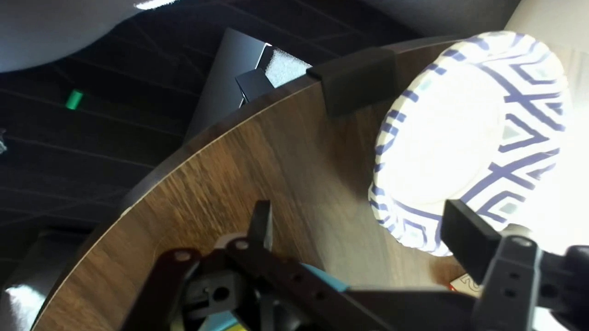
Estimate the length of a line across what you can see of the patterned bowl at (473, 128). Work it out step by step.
Real size ≈ 14.7 cm
Edge pixels: (395, 238), (542, 43)
Apparent size = √((542 − 395)² + (238 − 43)²) = 244 px
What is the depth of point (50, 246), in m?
1.104
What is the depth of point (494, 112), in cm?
25.1
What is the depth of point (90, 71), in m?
1.023
